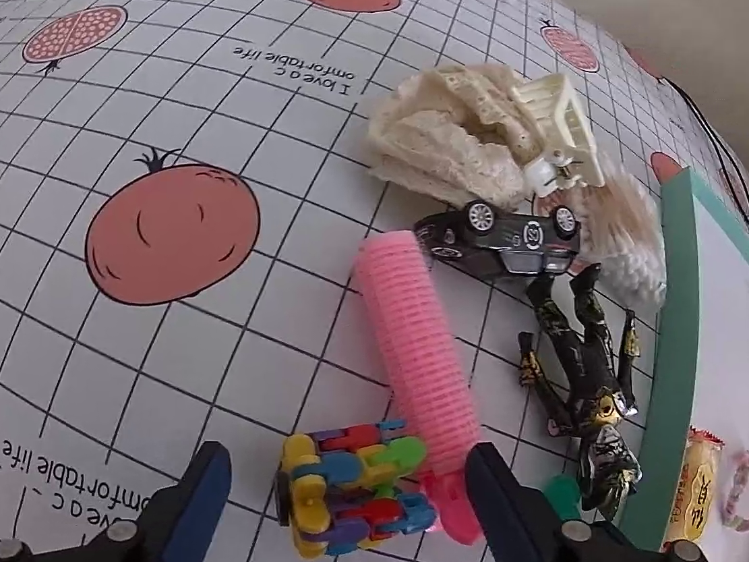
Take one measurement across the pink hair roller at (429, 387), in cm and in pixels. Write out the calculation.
Physical span ≈ 2.4 cm
Edge pixels: (394, 398), (463, 377)
Apparent span = sqrt((463 - 394)^2 + (398 - 377)^2) = 72 px
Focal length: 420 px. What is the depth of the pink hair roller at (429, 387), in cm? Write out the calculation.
Depth = focal length * physical span / apparent span = 420 * 2.4 / 72 = 14.0 cm
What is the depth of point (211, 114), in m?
0.16
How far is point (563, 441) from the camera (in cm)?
16.3
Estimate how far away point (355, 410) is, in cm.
14.8
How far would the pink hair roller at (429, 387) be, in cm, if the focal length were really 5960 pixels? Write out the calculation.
Depth = focal length * physical span / apparent span = 5960 * 2.4 / 72 = 198.7 cm
